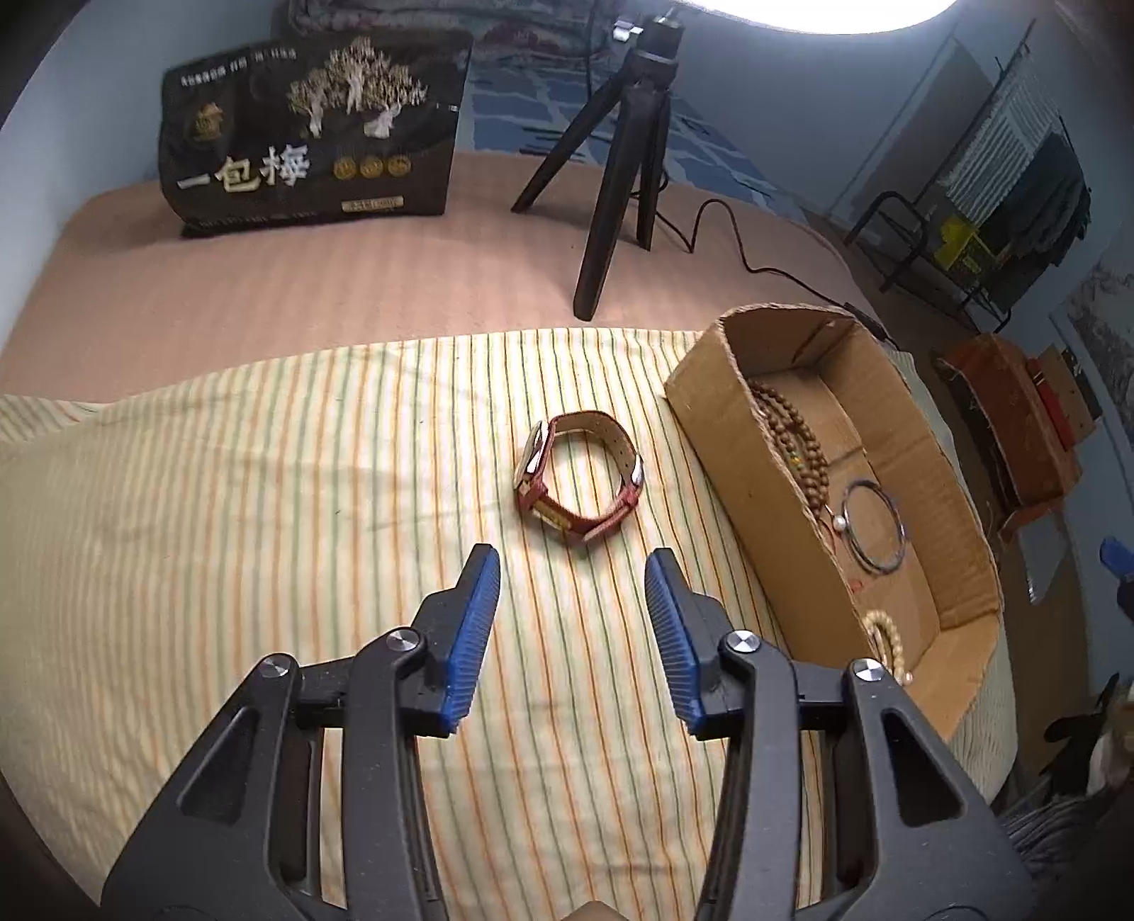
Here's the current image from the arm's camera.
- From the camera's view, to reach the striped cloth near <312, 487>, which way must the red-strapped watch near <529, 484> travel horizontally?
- left
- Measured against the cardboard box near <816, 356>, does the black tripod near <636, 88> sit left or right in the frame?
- left
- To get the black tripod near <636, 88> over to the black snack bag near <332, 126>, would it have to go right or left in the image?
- left
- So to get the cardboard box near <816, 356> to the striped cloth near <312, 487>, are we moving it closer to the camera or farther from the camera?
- closer
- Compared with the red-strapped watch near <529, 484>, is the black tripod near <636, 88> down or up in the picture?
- up
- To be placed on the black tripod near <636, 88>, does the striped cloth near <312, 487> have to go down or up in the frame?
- up
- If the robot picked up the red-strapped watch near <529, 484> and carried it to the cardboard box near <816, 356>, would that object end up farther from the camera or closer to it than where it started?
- farther
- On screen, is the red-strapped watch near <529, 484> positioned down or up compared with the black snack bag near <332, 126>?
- down
